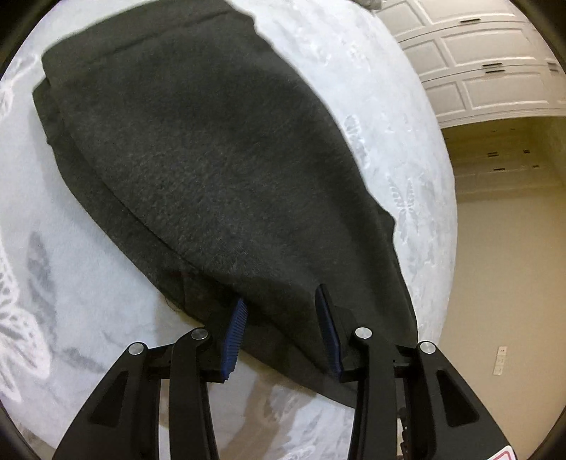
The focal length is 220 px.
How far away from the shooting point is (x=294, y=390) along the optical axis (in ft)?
0.515

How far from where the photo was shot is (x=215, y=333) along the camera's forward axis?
3.01 inches

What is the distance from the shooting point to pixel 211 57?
0.106m

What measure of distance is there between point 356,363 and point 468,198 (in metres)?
3.300

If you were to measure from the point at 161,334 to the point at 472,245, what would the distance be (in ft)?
8.968

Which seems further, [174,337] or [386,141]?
[386,141]

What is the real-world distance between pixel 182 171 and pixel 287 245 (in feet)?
0.262

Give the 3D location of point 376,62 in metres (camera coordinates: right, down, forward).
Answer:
(0.224, -0.427, 0.369)

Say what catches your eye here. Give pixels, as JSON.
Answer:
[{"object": "beige floor", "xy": [495, 265]}]

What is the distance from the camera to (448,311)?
1562mm

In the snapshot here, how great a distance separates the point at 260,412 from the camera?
0.133 metres

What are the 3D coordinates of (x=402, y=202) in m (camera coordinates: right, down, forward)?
(0.198, -0.059, 0.327)

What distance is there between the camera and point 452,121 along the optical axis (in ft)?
4.331

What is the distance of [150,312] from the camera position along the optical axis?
95mm

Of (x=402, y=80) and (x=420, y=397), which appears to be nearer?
(x=420, y=397)

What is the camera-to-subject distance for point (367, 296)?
0.666ft

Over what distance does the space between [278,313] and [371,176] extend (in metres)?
0.207

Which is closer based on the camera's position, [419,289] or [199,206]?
[199,206]
